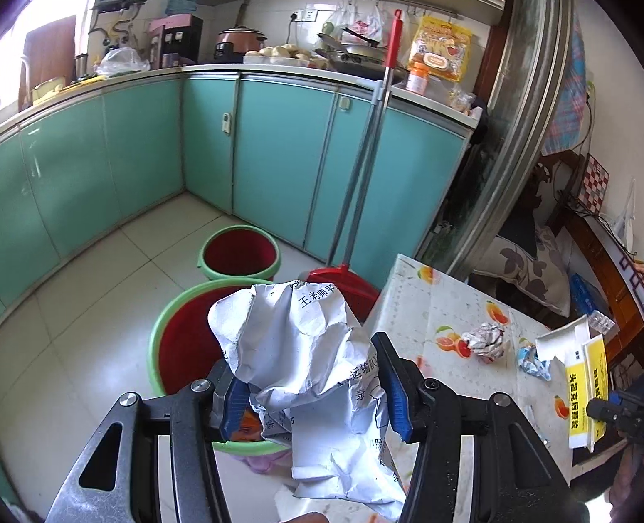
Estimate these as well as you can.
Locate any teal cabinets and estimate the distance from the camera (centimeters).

277,152, 91.8 cm

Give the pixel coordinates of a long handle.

360,194

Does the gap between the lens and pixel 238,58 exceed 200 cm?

no

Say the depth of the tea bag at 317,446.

not in view

